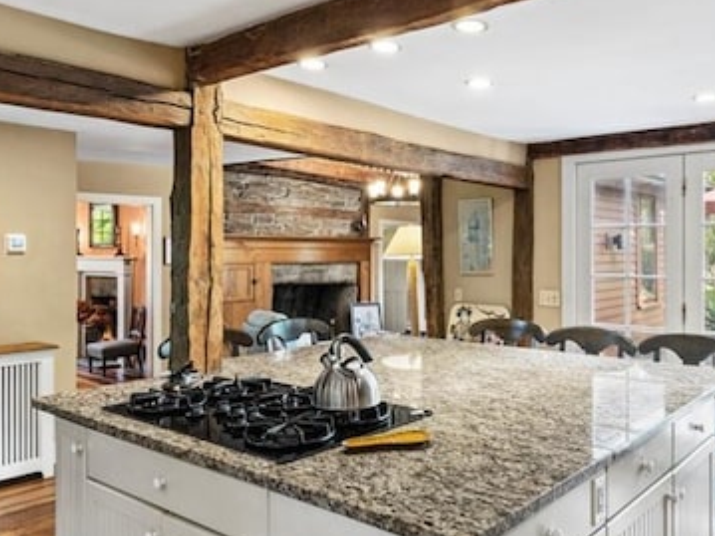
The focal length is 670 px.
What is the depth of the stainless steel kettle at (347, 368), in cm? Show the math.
Opposite edges: (347, 334), (347, 412)
Real span ≈ 23.9 cm
Apparent span = 412 − 334 = 78 px
Depth = focal length × real span ÷ apparent span = 670 × 23.9 ÷ 78 = 205.3 cm
